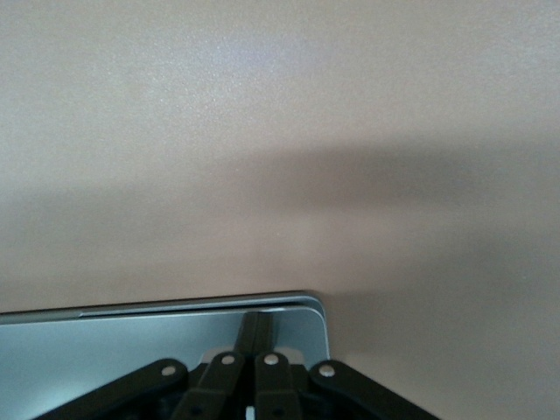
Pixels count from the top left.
Please determine how far apart the surface at (x=381, y=67) and the lid at (x=132, y=349) are. Use m. Just the number. 0.184
Would you say the lid at (x=132, y=349) sits under 0.086 meters away from the camera? No
I want to know how far the surface at (x=226, y=154) is from the camera. Use m. Just the number. 0.159
the depth at the surface at (x=381, y=67)? Use m. Just the number. 0.146
Under 0.07 meters from the camera, the surface at (x=318, y=101)? No
Roughly how far is the surface at (x=141, y=127) from the surface at (x=226, y=154) in the actual scene? Use m. Just the number. 0.042
what depth is the surface at (x=222, y=390) at
Use m. Just the number. 0.097
How much distance separates the camera from the surface at (x=20, y=52)? Use m. Just the number. 0.154
